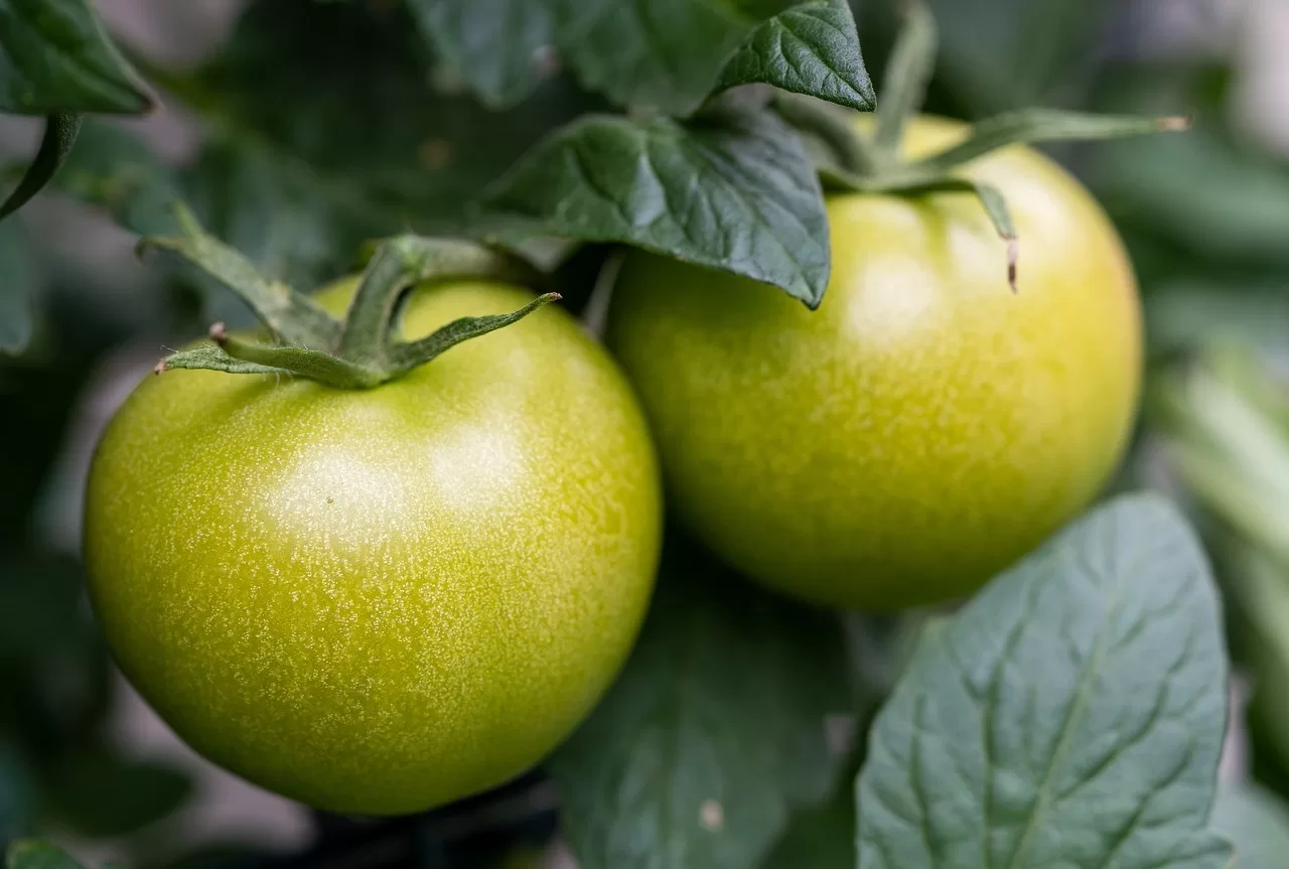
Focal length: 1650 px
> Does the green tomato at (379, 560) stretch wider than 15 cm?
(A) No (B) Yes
(A) No
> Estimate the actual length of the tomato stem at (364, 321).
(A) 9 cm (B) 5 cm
(B) 5 cm
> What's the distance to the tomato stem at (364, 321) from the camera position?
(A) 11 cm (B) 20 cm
(B) 20 cm
